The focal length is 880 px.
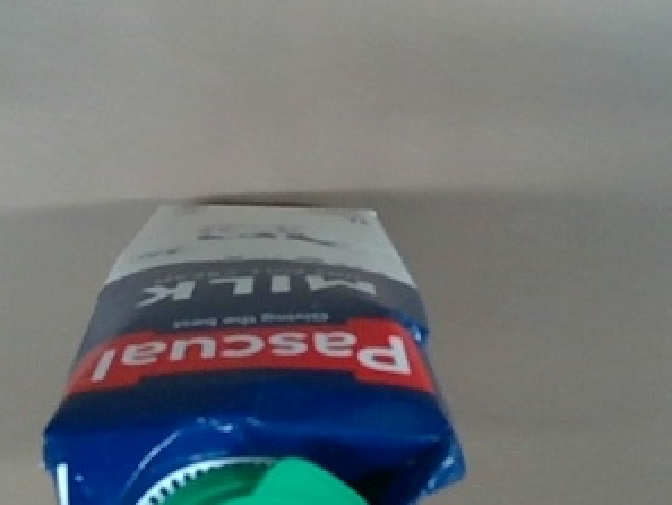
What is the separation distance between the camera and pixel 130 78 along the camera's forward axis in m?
0.317

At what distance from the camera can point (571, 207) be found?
1.120 ft

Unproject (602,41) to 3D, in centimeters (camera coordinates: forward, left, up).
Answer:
(32.7, -9.8, 7.7)

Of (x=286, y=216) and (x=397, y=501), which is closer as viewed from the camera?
(x=397, y=501)

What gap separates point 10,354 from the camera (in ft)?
1.110

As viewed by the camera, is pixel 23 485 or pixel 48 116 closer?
pixel 48 116

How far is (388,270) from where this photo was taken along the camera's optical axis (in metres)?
0.217

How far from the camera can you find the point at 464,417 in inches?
14.17

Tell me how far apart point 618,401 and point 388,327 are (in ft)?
0.805

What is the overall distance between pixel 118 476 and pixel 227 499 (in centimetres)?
1.5

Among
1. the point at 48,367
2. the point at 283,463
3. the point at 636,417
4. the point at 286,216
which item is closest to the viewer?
the point at 283,463

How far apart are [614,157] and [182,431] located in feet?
0.870

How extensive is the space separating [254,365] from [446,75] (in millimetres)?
219

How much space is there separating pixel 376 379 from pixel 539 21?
232 millimetres

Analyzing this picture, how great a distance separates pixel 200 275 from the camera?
0.176 m

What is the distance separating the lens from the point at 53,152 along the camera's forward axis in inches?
12.63

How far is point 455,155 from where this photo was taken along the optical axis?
0.333m

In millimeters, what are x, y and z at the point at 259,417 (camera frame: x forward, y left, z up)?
(114, 10, -22)

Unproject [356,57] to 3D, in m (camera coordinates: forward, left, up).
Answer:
(0.321, -0.007, 0.071)

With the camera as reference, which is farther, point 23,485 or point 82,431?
point 23,485

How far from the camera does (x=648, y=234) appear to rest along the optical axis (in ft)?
1.137

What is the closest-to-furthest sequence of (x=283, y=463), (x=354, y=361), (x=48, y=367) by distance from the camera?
(x=283, y=463), (x=354, y=361), (x=48, y=367)

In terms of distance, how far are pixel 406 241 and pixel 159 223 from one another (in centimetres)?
11.0
